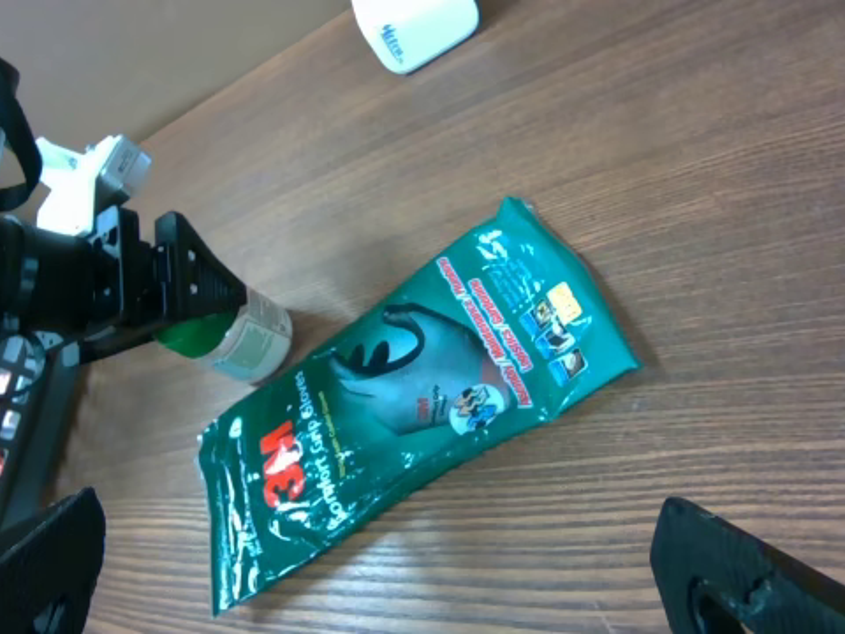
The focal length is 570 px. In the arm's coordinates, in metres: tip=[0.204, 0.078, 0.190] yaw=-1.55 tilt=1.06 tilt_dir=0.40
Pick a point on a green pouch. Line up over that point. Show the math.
Green pouch: pixel (486, 346)
Spot straight below the gripper: (641, 594)
Error right in the image ≈ -0.053 m
Error up in the image ≈ 0.126 m
Image right, in the arm's axes = (cos(yaw), sin(yaw)) = (cos(-1.55), sin(-1.55)) = (0.021, -1.000)
Image up, in the arm's axes = (-sin(yaw), cos(yaw)) = (1.000, 0.021)
Move = error right * image right + error up * image up = -0.053 * (0.021, -1.000) + 0.126 * (1.000, 0.021) = (0.125, 0.056) m
Goal = tip + move = (0.204, 0.078) + (0.125, 0.056) = (0.329, 0.134) m
Distance to move = sqrt(0.125^2 + 0.056^2) = 0.137 m
Lined up before the move (within 0.02 m)? 0.137 >= 0.02, so no
